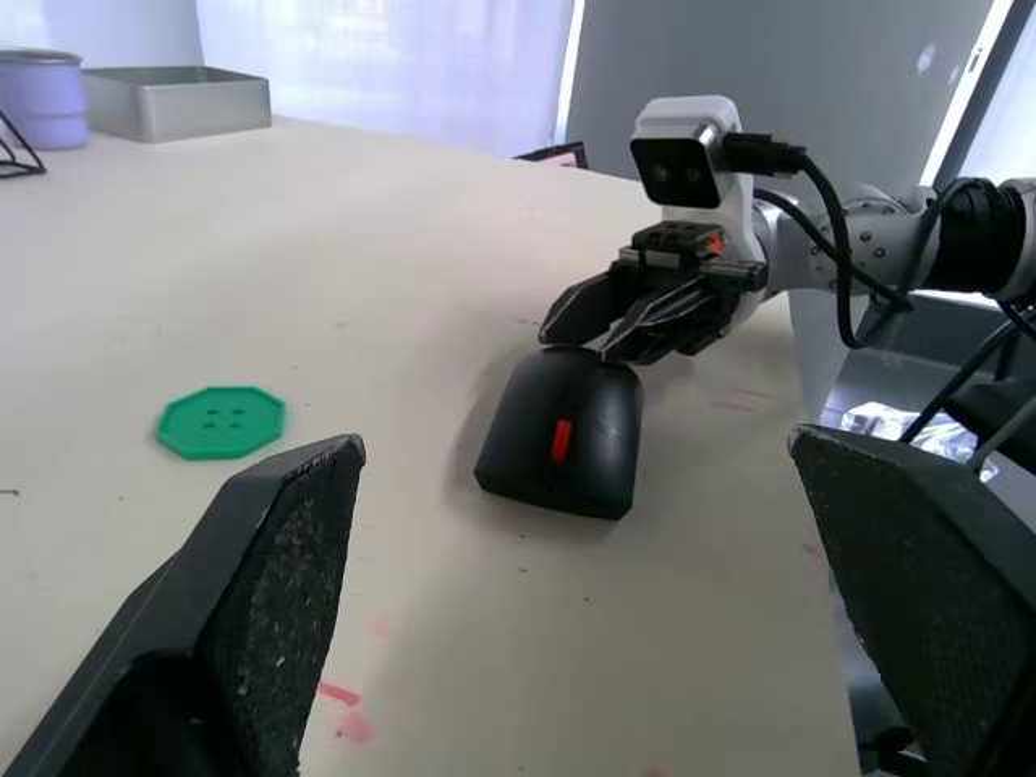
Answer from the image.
Counting the green disc at pixel (220, 421) and the mouse at pixel (562, 441), how many lie further right in the image than the mouse at pixel (562, 441): none or one?
Answer: none
Counting items across the picture from one side, which side, left or right, should you count from for the mouse at pixel (562, 441) to be counted after the green disc at pixel (220, 421)?
Answer: left
